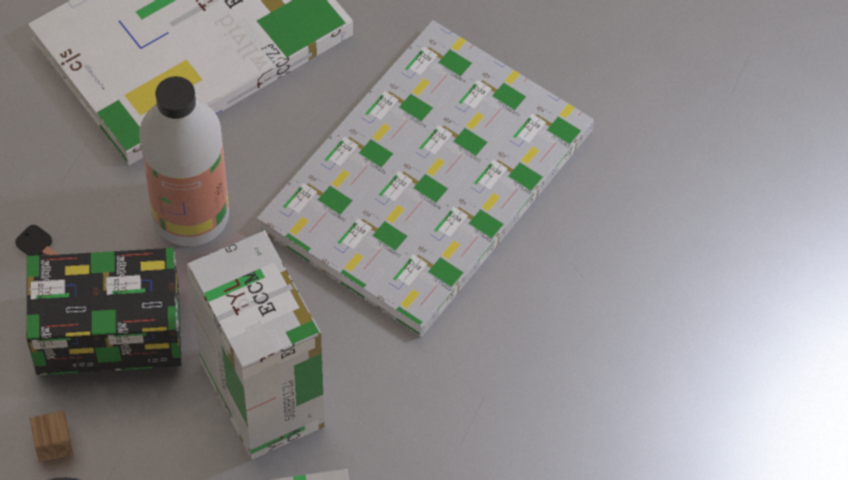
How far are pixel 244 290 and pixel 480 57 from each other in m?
0.377

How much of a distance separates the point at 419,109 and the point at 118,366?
33.1 cm

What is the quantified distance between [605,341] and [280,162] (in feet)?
1.012

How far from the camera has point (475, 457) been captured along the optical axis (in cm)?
189.0

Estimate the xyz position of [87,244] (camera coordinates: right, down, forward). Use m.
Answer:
(-0.272, 0.004, 1.975)

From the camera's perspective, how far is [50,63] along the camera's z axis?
81.06 inches

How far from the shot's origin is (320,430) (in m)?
1.898

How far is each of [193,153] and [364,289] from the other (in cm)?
18.3

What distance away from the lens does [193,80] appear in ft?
6.654

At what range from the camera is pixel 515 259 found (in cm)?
197.5

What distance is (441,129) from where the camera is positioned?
6.605 ft

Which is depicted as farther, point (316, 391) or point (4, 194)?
point (4, 194)

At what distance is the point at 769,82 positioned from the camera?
206.3 centimetres

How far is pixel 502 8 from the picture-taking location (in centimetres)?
209.5

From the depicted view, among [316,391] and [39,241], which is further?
[39,241]

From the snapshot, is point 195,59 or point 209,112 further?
point 195,59

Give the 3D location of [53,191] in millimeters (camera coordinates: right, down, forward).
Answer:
(-303, -40, 1998)

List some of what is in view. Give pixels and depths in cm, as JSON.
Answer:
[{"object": "box", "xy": [103, 311], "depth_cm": 187.3}]
